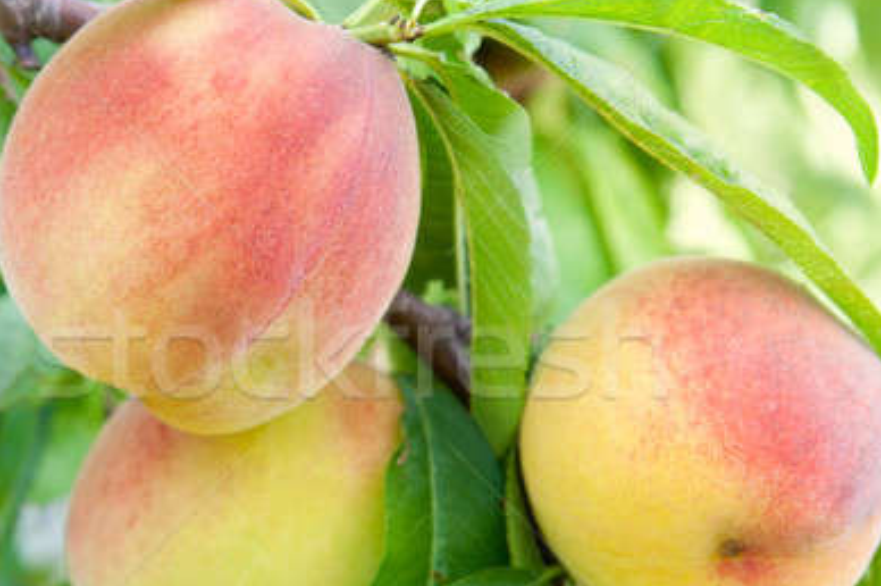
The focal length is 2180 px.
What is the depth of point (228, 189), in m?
0.357
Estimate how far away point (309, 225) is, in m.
0.363
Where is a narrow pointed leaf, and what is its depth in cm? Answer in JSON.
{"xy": [705, 169], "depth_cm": 36.4}
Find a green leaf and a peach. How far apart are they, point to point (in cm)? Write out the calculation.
Green leaf: pixel (691, 21), depth ≈ 36.6 cm
Peach: pixel (207, 203), depth ≈ 35.7 cm
Difference in the image plane ≈ 8.6 cm
Depth difference = 36.6 − 35.7 = 0.9 cm
Distance = √(difference in the image plane² + depth difference²) = √(8.6² + 0.9²) = 8.6 cm
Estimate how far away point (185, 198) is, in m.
0.357
